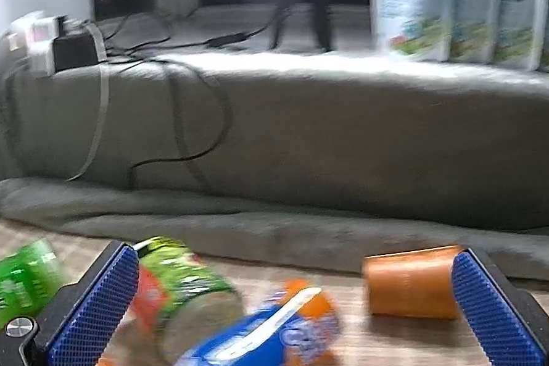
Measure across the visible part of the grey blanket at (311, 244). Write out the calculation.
Actual size ~ 6.2 cm
Edges: (310, 267), (314, 208)
Size in pixels = sqrt((314 - 310)**2 + (267 - 208)**2) = 59 px
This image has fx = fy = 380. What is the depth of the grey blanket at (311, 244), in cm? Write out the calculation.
Depth = focal length * actual size / size in pixels = 380 * 6.2 / 59 = 39.9 cm
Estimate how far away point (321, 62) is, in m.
0.38
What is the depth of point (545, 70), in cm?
42.0
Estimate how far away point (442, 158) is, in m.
0.36
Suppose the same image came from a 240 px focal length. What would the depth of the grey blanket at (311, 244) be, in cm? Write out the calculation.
Depth = focal length * actual size / size in pixels = 240 * 6.2 / 59 = 25.2 cm
